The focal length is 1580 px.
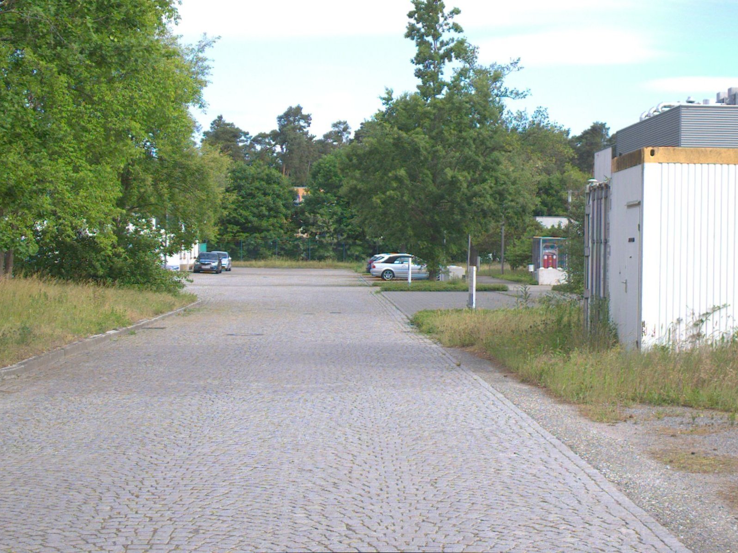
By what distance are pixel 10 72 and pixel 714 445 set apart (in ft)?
33.4

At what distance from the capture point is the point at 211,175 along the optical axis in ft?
150

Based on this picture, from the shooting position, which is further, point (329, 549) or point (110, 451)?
point (110, 451)

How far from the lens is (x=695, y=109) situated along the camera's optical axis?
76.2 meters

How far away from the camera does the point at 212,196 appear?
47.0m

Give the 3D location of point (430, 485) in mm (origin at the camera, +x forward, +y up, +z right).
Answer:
(10446, -1374, 408)

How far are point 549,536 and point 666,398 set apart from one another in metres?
7.75

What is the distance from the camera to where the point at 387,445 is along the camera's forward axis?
1251cm

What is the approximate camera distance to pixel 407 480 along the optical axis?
1075 cm

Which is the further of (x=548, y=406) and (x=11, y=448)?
(x=548, y=406)

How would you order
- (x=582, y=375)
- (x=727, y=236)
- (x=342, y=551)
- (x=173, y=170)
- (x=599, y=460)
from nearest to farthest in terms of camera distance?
(x=342, y=551) → (x=599, y=460) → (x=582, y=375) → (x=727, y=236) → (x=173, y=170)

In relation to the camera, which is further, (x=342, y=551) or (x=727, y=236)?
(x=727, y=236)

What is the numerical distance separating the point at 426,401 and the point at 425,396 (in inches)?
22.8

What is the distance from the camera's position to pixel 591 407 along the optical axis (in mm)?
16021

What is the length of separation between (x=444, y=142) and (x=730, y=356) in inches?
2195

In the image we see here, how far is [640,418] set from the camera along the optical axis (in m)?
14.9

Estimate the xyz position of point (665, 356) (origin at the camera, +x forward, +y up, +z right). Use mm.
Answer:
(17705, -889, 3322)

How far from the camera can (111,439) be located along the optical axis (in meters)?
13.2

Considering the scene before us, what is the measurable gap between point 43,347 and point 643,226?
8724 mm

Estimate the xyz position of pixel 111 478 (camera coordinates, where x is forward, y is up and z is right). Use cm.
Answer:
(1076, -137, -175)

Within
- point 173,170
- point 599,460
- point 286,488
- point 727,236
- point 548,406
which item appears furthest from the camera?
point 173,170

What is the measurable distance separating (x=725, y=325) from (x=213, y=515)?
11.4 meters

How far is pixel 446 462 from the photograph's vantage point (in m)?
11.7
